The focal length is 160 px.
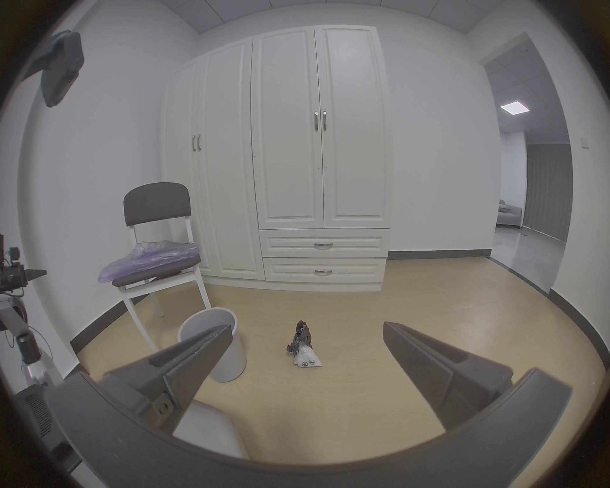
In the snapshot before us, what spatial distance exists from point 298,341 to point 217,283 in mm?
899

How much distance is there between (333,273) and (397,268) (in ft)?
2.353

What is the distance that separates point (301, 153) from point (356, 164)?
30.6cm

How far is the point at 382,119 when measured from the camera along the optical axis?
2.335 feet

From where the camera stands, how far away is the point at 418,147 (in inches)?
46.72

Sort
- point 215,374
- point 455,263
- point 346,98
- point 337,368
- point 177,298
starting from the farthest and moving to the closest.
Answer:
point 455,263, point 177,298, point 346,98, point 337,368, point 215,374

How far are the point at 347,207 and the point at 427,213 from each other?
1.075m

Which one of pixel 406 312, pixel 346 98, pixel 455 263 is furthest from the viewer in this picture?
pixel 455 263

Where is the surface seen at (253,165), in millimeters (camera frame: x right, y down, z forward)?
(-298, -461, 877)

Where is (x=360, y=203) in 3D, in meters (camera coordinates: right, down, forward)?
(0.311, -0.232, 0.883)

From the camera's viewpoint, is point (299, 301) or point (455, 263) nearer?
point (299, 301)

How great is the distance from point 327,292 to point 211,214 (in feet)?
3.114

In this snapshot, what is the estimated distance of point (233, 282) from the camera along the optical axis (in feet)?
3.846

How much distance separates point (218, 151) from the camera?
865 mm

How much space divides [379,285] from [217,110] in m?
1.551

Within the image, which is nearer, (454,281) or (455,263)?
(454,281)

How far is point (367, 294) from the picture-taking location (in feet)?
3.446

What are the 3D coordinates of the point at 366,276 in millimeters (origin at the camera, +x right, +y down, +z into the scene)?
(400, 206, 1018)

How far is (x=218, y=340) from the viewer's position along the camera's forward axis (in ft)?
0.229

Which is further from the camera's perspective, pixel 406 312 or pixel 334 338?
pixel 406 312

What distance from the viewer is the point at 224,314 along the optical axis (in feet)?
1.963

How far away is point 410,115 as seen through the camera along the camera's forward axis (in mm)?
1104

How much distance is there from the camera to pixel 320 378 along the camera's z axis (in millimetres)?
529
